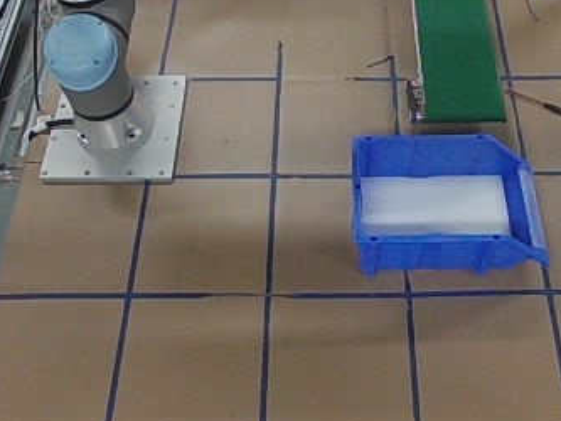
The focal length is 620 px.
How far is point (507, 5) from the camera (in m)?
1.397
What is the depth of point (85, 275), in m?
1.085
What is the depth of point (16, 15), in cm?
230.4
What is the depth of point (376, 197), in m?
1.119
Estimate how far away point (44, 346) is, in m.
1.021
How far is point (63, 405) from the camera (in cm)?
97.7
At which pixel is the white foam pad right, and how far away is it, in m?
(443, 202), 1.113 m
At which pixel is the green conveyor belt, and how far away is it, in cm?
(452, 21), 128.8 cm
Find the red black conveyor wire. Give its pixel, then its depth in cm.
(558, 110), 125.2 cm
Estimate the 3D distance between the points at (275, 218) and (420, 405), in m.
0.411
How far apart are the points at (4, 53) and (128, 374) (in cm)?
170.1
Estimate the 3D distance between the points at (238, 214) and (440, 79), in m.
0.465
